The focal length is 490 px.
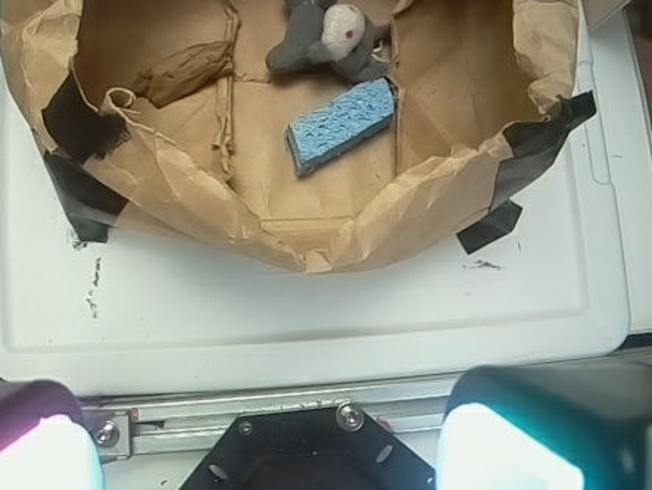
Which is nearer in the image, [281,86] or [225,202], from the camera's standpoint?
[225,202]

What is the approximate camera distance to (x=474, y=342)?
312mm

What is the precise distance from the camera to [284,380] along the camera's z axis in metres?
0.296

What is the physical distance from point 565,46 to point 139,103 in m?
0.235

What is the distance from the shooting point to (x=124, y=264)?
0.292 meters

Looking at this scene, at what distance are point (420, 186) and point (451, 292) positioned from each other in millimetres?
147

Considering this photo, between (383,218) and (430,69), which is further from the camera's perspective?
(430,69)

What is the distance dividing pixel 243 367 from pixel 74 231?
0.444 feet

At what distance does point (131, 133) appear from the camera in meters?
0.167

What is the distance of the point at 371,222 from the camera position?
0.177 meters

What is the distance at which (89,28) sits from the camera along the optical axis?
294 millimetres

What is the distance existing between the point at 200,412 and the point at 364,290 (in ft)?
0.410

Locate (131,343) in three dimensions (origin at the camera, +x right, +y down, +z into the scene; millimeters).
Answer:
(-119, 62, 288)

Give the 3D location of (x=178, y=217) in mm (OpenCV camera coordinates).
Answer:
(-55, -11, 179)

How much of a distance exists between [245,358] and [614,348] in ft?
0.765

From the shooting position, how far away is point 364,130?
29.2 centimetres

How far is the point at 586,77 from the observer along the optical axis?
0.338 metres

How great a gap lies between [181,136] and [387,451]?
0.221m

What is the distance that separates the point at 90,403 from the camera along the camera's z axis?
28.2cm

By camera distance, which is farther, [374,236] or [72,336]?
[72,336]

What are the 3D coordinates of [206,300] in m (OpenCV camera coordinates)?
(-0.073, 0.035, 0.295)
